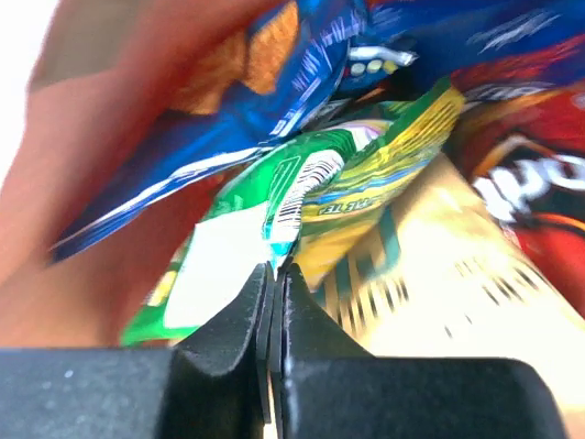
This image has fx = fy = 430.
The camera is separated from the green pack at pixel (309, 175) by 14 centimeters.
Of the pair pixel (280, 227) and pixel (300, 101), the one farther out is pixel (300, 101).
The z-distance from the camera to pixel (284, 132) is 18 centimeters.
